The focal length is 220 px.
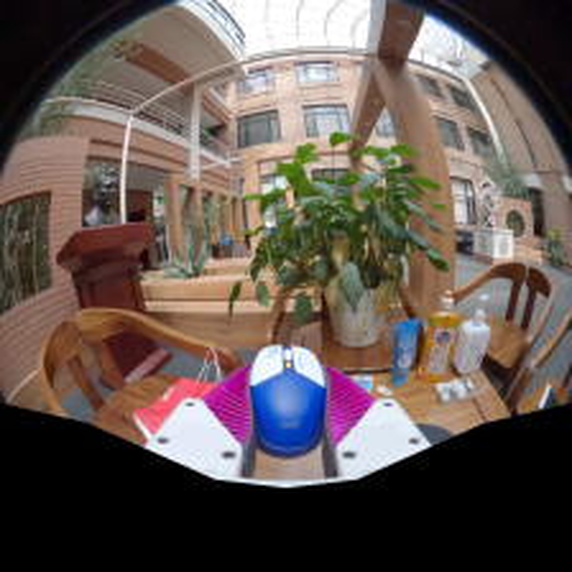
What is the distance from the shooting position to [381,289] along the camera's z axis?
792mm

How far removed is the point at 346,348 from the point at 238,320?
0.93 m

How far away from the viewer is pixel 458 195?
5797mm

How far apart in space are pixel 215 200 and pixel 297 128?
370.2 cm

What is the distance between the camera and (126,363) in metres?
1.18

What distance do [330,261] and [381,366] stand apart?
1.456 feet

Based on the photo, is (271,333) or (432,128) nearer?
(271,333)

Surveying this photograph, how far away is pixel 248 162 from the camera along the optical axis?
4.24 metres

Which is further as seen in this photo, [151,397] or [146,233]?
[146,233]

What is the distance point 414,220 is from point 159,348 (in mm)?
2331

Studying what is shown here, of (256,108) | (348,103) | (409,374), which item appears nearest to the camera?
(409,374)

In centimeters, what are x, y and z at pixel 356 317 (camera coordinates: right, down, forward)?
(27.7, 12.9, 85.1)

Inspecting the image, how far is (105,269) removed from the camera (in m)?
1.04

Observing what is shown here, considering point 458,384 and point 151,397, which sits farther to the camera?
point 151,397

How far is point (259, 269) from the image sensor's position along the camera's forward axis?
1.03 meters

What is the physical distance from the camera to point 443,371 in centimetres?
39.4

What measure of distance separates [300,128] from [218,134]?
126.21 inches

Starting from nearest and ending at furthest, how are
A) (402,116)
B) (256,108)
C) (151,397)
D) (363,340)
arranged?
1. (151,397)
2. (363,340)
3. (402,116)
4. (256,108)

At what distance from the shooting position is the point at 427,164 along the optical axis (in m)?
1.14

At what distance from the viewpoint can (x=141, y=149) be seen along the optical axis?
3812mm

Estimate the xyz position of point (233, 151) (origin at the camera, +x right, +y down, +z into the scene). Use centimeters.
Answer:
(-197.5, -499.6, 713.8)

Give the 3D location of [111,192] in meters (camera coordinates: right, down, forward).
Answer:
(-1.153, -0.608, 1.014)

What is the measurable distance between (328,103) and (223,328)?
7.92 m
